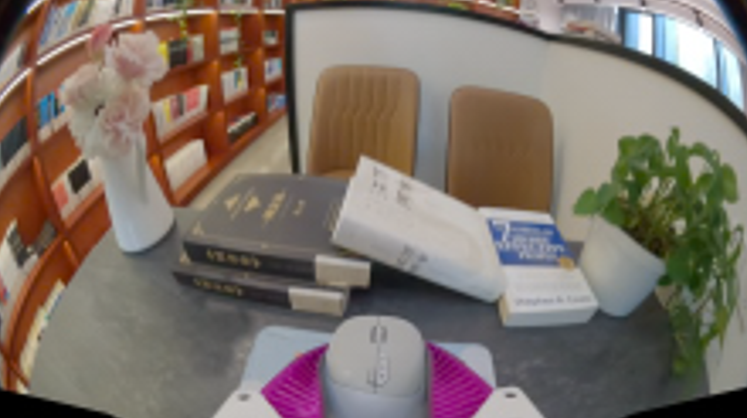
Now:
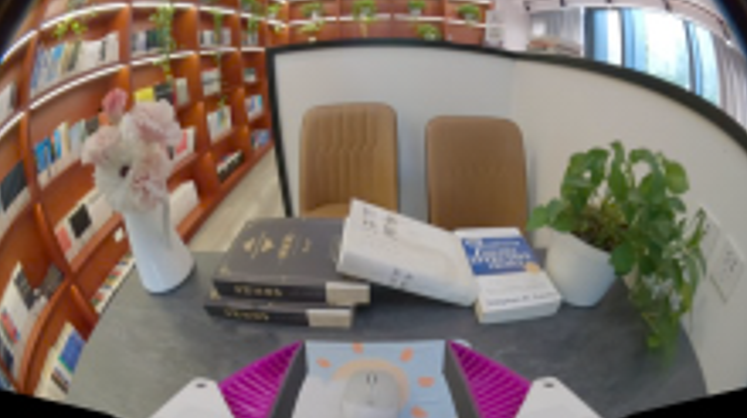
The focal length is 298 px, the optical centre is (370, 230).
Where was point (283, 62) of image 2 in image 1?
[302, 20]
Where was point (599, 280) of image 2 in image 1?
[639, 288]
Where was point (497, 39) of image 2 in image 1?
[531, 18]
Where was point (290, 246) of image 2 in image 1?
[279, 206]
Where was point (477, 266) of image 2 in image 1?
[504, 254]
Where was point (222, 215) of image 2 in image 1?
[229, 176]
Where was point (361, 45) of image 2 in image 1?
[387, 8]
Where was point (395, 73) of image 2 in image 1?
[422, 39]
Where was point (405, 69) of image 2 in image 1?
[433, 36]
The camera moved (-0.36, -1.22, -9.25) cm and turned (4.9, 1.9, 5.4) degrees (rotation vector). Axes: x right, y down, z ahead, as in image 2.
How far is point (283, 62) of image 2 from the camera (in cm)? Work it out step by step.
Same point in image 1: (302, 20)
Lens distortion: too large to triangulate
Estimated depth ≈ 116.2 cm
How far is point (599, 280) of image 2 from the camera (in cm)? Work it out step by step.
Same point in image 1: (639, 288)
Lens distortion: too large to triangulate
Estimated depth ≈ 35.4 cm
